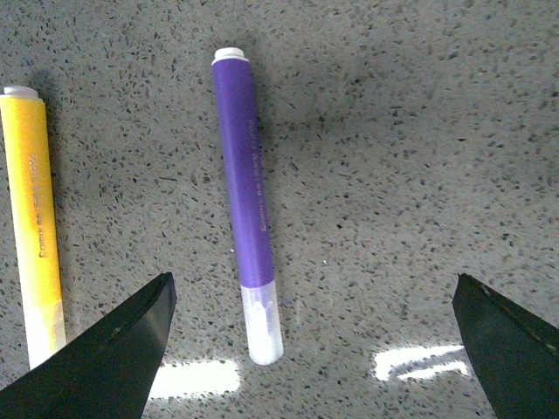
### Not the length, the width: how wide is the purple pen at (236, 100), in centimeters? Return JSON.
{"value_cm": 1.4}

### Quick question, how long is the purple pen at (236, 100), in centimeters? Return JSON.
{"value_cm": 13.3}

